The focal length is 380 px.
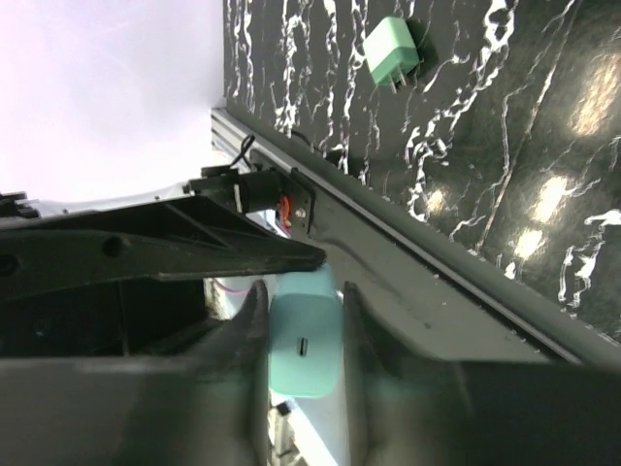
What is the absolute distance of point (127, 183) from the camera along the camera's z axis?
0.786 meters

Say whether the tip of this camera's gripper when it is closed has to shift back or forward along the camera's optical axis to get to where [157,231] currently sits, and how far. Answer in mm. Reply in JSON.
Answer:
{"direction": "forward", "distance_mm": 27}

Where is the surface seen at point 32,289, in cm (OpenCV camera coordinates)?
(-9.7, 1.8, 12.9)

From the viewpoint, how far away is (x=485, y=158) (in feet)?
1.016

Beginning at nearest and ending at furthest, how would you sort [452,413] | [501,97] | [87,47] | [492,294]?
1. [452,413]
2. [501,97]
3. [492,294]
4. [87,47]

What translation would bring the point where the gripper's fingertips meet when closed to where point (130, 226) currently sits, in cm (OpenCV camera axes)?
(-7.8, -2.4, 1.5)

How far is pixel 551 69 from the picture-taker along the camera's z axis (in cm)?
25.5

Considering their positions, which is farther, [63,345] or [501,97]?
[501,97]

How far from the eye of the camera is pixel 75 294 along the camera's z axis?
0.154 metres

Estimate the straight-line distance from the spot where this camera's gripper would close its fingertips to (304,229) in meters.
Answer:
0.421

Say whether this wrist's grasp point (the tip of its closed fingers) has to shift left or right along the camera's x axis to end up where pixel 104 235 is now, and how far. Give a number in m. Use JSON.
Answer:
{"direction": "left", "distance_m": 0.075}

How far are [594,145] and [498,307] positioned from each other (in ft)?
0.495

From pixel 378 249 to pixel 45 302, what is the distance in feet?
1.140

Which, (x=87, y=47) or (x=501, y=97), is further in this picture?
(x=87, y=47)

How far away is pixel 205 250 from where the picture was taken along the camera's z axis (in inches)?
5.88

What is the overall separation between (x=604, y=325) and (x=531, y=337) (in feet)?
0.193

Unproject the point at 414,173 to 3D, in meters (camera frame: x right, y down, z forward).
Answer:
(0.099, -0.063, 0.376)

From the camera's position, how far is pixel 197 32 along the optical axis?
71.3 cm

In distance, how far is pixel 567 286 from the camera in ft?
0.908

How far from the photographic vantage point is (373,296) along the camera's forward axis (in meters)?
0.468

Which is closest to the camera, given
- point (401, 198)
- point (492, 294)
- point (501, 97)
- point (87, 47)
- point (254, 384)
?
point (254, 384)

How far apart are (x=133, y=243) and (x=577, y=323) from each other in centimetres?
30.2

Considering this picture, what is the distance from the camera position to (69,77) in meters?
0.640

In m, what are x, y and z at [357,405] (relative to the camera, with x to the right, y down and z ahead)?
(0.009, 0.036, 0.081)

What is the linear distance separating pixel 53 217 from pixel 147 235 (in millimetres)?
37

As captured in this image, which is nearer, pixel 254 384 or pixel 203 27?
pixel 254 384

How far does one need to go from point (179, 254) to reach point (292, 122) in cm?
43.7
